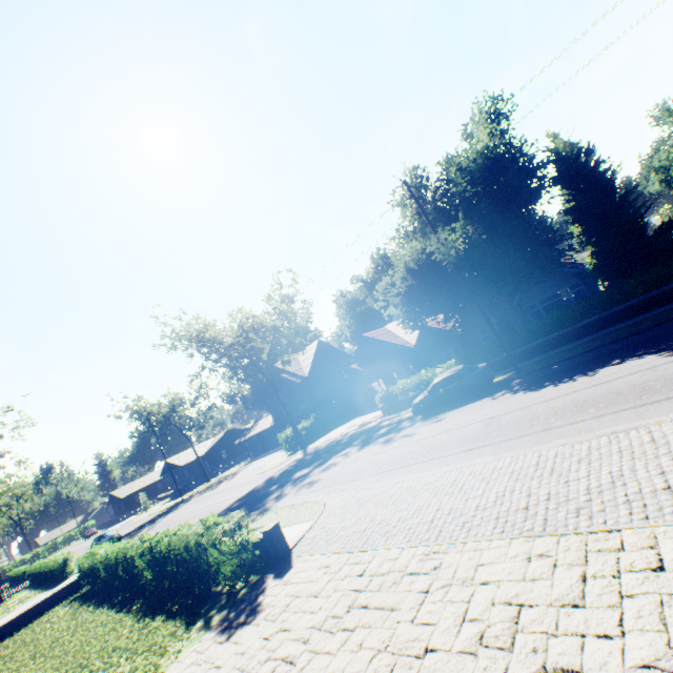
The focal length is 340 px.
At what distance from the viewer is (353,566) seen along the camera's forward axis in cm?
747

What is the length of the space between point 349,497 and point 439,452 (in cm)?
353

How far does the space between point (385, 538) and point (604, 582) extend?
4645 mm

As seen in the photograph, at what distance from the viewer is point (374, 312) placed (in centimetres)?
7538

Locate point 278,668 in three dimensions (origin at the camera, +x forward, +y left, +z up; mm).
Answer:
(5586, 969, -5507)

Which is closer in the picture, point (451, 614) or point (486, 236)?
point (451, 614)

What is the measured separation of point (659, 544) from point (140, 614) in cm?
1427

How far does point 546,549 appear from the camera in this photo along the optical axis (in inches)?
202

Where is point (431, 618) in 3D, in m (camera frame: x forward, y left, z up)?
(4.97, -1.41, -4.17)

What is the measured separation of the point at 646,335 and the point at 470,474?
9992mm

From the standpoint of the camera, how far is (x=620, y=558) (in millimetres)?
4355

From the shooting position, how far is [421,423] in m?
17.9

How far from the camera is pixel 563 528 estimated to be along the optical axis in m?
5.38

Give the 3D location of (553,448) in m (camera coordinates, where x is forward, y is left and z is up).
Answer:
(7.98, -5.15, -2.65)

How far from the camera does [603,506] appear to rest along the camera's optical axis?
5375mm

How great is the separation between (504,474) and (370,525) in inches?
144

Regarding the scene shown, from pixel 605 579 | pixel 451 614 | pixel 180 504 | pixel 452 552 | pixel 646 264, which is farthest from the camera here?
pixel 180 504

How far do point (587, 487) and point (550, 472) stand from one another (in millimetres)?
1019

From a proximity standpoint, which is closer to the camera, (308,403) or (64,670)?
(64,670)

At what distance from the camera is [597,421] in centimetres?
820

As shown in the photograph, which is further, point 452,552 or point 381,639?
point 452,552

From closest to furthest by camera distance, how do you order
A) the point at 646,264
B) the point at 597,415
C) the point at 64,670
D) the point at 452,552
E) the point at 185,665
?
the point at 452,552 → the point at 185,665 → the point at 597,415 → the point at 64,670 → the point at 646,264

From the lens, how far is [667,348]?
10.5 m
